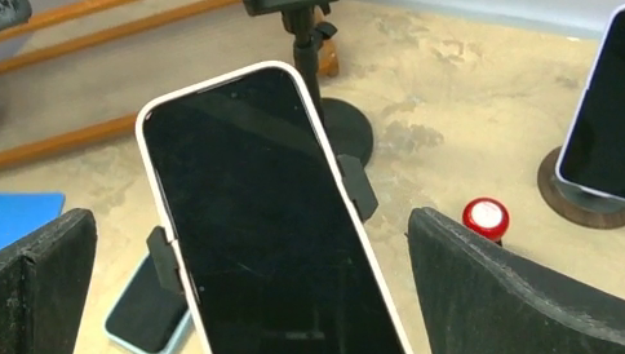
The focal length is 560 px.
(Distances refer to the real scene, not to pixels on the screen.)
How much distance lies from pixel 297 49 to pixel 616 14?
24.5 centimetres

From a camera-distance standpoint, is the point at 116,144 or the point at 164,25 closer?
the point at 116,144

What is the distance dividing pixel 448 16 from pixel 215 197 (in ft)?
1.81

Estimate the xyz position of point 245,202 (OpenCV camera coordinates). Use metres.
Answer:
(-0.028, 0.010, 0.228)

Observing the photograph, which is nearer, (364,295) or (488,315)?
(488,315)

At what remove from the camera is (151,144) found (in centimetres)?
23.1

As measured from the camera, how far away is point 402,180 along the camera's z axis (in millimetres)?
574

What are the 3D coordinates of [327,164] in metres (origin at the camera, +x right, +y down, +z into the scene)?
(0.005, -0.005, 0.233)

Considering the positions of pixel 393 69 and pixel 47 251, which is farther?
pixel 393 69

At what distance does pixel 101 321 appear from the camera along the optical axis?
523mm

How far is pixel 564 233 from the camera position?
526 mm

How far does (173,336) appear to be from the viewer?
49.7cm

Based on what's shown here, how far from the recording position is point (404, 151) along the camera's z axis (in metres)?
0.59

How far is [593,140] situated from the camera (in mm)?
474

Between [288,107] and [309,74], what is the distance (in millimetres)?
278

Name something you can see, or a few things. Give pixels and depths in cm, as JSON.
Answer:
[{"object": "pink phone", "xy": [274, 256], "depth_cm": 22.3}]

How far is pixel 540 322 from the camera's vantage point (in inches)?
3.39

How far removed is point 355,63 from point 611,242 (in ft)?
1.06
